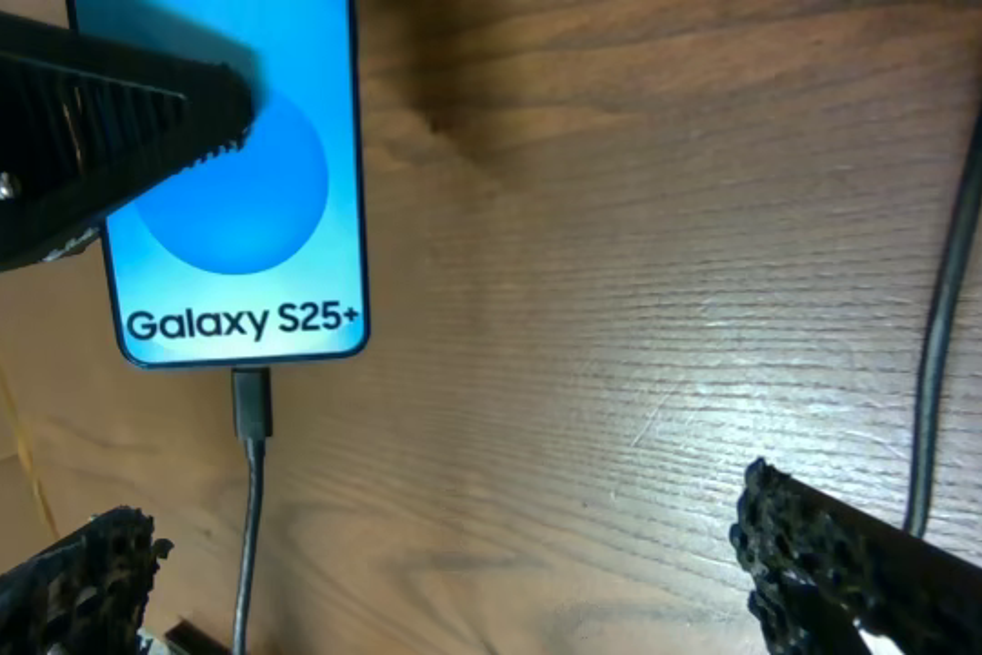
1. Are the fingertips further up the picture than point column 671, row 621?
Yes.
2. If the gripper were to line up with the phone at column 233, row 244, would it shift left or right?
Left, as far as I can tell.
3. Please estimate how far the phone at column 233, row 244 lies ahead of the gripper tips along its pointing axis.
9.2 centimetres from the fingertips.
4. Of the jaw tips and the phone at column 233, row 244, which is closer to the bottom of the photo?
The jaw tips are closer to the bottom edge than the phone at column 233, row 244.
